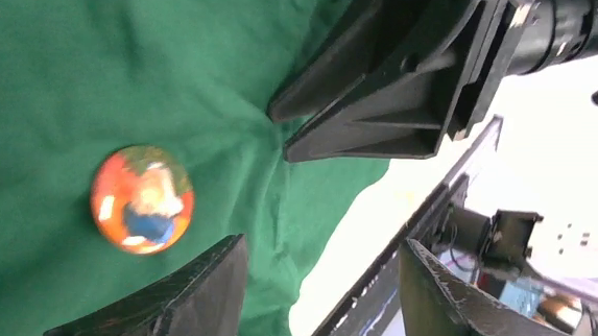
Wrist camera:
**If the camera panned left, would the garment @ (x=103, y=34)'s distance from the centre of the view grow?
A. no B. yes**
A

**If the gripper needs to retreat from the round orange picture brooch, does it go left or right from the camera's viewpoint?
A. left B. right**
B

